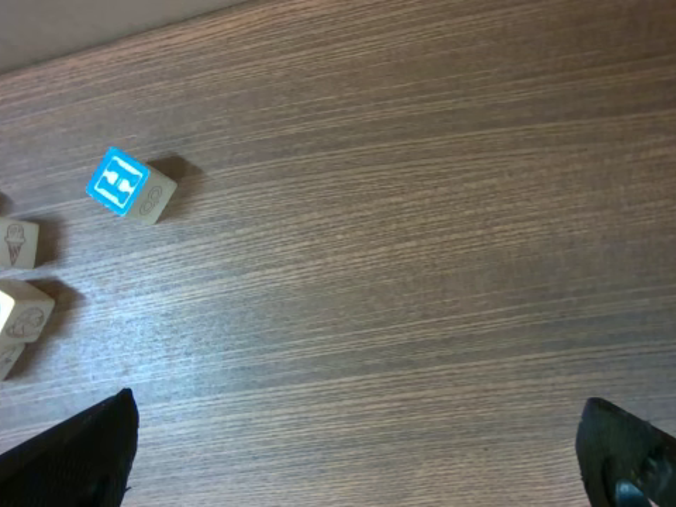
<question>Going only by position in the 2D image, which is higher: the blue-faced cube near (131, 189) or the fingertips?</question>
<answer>the blue-faced cube near (131, 189)</answer>
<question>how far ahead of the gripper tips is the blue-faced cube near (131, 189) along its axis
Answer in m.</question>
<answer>0.169 m</answer>
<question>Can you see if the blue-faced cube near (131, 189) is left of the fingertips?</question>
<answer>yes</answer>
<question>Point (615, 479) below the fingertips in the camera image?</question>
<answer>yes</answer>
